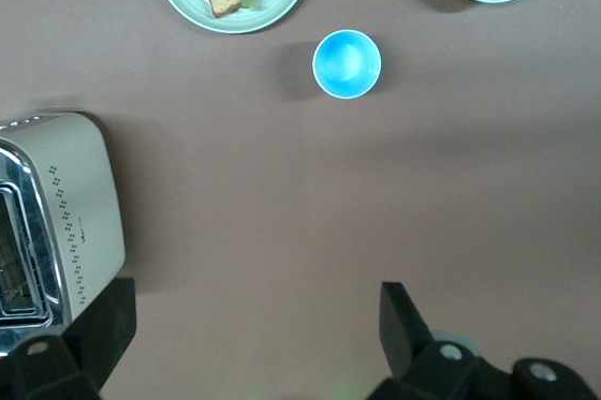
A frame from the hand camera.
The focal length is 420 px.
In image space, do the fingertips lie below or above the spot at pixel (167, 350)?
Above.

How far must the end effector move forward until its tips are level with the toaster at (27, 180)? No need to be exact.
0.25 m.

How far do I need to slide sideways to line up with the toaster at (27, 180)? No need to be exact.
Left: 0.25 m.

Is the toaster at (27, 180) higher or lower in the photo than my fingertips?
Higher.

